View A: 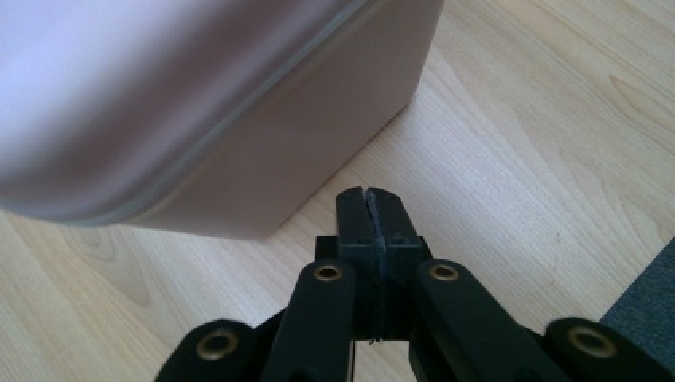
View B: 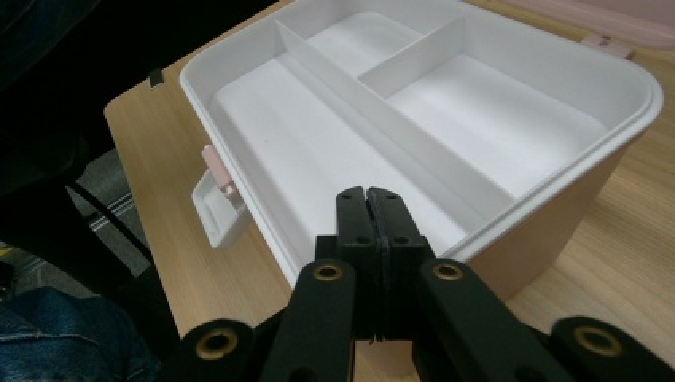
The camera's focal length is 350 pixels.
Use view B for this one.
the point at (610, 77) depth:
154 mm
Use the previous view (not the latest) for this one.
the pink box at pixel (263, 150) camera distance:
111 mm
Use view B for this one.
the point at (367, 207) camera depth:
99 mm
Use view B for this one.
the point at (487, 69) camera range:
208 mm
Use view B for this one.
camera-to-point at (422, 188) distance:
174 mm
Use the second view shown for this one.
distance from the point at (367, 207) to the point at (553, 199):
53 mm
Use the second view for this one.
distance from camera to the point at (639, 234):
219 mm
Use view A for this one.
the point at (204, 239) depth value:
205 mm
